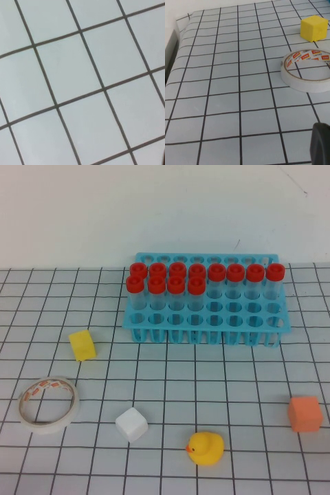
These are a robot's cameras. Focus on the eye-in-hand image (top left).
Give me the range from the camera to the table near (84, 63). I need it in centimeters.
33.3 centimeters, roughly.

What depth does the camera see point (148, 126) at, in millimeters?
Depth: 339 millimeters.

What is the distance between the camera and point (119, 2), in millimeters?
Maybe 351 millimeters.

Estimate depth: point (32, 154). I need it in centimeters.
Somewhere near 30.9 centimeters.

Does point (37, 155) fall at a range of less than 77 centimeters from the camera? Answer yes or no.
Yes.

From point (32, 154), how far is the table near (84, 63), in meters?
approx 0.083 meters

